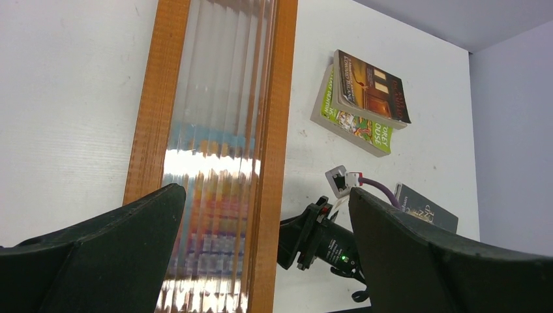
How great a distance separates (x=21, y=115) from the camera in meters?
0.382

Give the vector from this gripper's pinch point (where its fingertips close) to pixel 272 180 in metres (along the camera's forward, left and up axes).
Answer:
(0.058, -0.004, 0.002)

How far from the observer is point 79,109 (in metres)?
0.412

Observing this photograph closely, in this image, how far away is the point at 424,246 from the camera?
0.243 feet

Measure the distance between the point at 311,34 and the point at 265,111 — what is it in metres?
0.467

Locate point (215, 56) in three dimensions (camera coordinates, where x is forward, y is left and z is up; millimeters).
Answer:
(209, 44, 77)

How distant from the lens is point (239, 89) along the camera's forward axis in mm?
215

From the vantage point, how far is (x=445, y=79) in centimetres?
79.8

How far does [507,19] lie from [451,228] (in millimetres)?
565

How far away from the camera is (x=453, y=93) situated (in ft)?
2.648

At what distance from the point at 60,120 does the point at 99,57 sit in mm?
112

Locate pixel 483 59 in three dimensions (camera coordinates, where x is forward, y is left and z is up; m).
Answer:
(0.870, -0.651, 0.315)

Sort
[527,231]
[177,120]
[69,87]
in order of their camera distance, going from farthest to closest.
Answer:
[527,231] > [69,87] > [177,120]

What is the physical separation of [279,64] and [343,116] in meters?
0.392

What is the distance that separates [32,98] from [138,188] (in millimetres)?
352

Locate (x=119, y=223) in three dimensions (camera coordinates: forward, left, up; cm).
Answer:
(9.0, 5.0, -2.1)

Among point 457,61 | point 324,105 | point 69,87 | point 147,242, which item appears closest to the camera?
point 147,242

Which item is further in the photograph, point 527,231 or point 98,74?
point 527,231

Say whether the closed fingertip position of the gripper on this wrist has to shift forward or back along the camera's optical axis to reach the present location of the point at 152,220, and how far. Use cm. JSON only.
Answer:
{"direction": "back", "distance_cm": 3.7}

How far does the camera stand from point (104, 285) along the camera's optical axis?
0.267ft

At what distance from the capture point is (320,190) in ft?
1.887

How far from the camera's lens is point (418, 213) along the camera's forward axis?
0.675m

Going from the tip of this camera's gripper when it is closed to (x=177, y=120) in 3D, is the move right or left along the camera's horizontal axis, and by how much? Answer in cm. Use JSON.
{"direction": "left", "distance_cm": 6.0}

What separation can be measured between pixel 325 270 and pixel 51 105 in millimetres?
538

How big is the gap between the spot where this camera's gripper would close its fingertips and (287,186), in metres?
0.397

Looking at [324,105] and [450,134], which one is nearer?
[324,105]

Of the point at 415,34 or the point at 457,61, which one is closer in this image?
the point at 415,34
